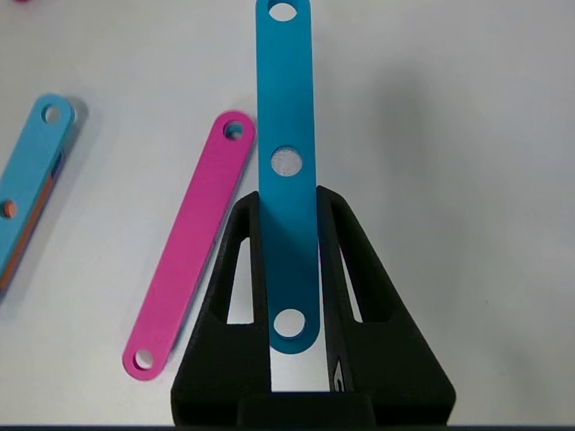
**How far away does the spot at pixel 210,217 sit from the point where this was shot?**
Maybe 17.6 centimetres.

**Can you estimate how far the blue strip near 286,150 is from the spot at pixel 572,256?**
I get 14.9 centimetres.

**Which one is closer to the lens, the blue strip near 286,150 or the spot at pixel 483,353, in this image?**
The blue strip near 286,150 is the nearer one.

